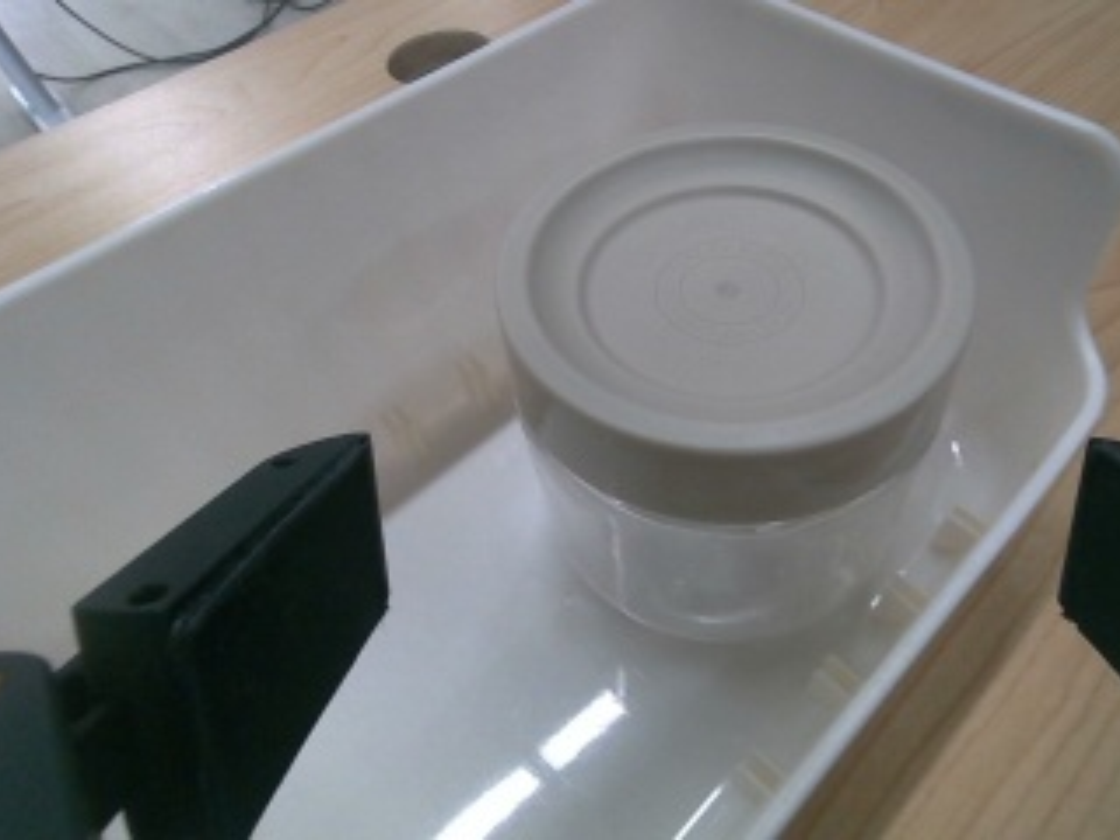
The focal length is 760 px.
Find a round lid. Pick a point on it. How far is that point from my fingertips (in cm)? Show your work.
Where the fingertips would meet: at (723, 470), depth ~ 11.4 cm
Round lid: at (736, 274), depth ~ 13.2 cm
Forward = object depth - fingertip depth = 13.2 - 11.4 = 1.8 cm
Right of the fingertips ~ 0.4 cm
Down from the fingertips ~ -3.3 cm
Straight-line distance = sqrt(forward**2 + right**2 + down**2) = sqrt(1.8**2 + 0.4**2 + (-3.3)**2) = 3.8 cm
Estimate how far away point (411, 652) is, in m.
0.182
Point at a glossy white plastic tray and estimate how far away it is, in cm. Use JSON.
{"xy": [267, 323], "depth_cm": 16.3}
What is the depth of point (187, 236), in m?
0.142
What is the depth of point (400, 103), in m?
0.159
